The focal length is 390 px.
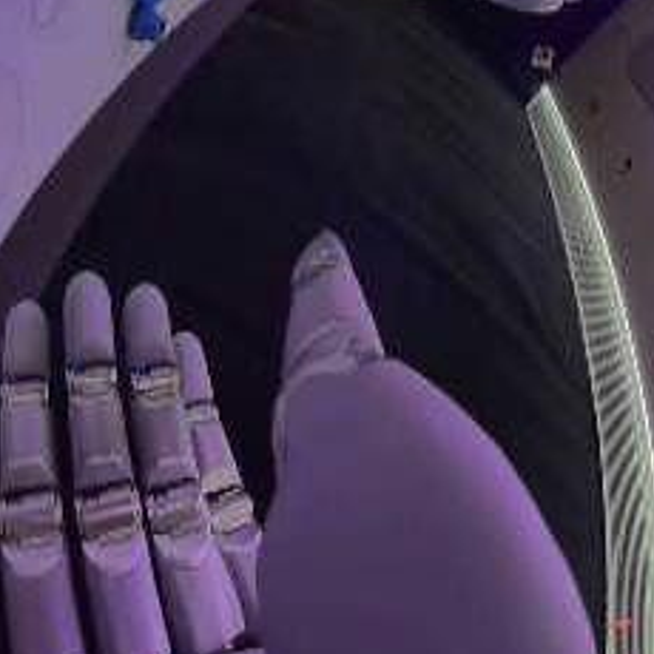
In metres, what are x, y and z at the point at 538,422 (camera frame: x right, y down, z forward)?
(0.721, 0.233, 1.183)

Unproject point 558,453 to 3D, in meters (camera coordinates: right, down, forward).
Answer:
(0.826, 0.325, 1.196)

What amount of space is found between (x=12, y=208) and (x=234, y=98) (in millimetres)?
968

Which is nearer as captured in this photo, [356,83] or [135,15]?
[135,15]

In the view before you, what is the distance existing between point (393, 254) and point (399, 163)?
1.101 ft

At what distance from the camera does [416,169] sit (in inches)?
50.98

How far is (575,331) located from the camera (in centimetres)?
158.0

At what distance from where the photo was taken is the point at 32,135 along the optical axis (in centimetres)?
14.8

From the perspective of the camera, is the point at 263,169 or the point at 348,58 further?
the point at 348,58

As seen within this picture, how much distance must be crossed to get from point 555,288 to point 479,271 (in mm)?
603

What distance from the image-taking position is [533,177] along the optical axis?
6.246 ft

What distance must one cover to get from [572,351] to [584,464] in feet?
1.347

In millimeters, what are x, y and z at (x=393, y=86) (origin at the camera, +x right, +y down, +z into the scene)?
(266, -767, 1445)

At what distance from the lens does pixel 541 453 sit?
1.140 m

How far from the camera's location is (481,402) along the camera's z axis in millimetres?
1057

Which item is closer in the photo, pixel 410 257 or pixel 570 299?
pixel 410 257

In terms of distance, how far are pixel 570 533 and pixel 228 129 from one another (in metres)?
1.456

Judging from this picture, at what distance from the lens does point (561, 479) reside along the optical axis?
45.69 inches

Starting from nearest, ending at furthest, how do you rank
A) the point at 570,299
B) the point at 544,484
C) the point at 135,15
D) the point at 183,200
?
the point at 135,15 < the point at 183,200 < the point at 544,484 < the point at 570,299

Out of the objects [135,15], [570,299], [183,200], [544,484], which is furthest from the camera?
[570,299]

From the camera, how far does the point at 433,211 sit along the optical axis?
1251 millimetres

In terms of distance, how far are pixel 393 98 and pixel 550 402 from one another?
1.066 m

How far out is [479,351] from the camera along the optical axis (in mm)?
1127
